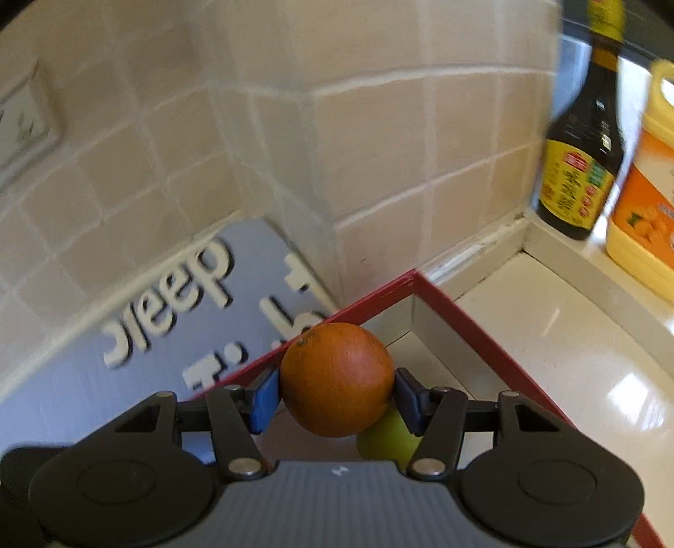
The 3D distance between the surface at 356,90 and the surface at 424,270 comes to 153 millimetres.
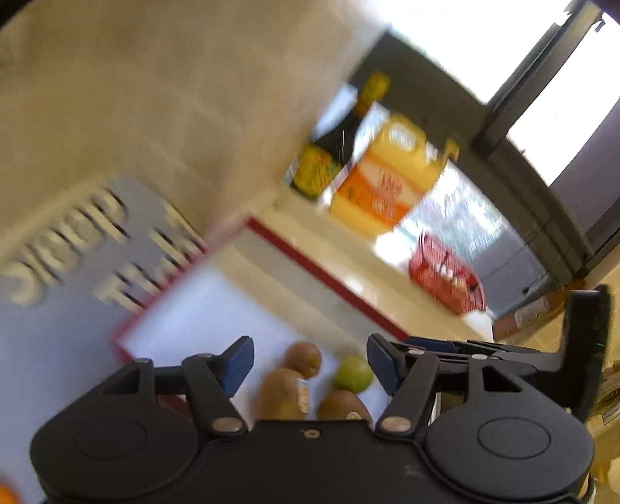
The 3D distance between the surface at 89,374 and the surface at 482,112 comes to 665 millimetres.
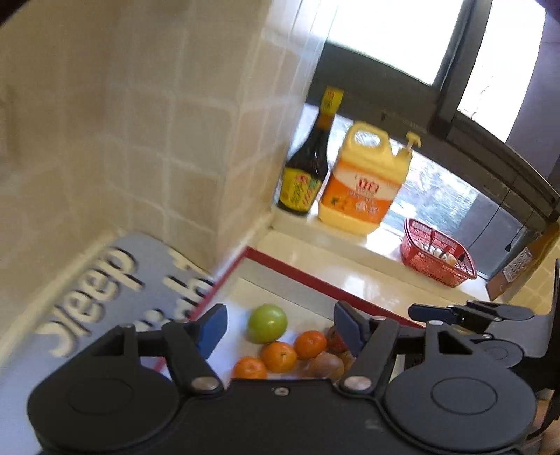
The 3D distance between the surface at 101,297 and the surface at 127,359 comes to 277 millimetres.
